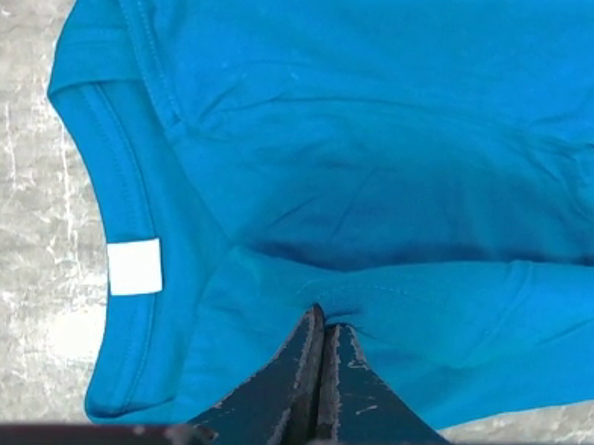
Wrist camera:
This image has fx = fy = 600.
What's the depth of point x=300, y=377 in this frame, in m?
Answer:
0.100
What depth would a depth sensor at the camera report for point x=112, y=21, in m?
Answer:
0.272
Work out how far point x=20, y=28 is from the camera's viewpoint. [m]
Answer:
0.278
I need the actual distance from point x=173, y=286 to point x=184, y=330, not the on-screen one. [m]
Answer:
0.023
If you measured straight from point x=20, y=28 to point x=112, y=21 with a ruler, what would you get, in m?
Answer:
0.042
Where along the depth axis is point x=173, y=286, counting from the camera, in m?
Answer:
0.292
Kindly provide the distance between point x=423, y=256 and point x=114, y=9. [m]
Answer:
0.183
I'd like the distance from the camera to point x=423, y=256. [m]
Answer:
0.299
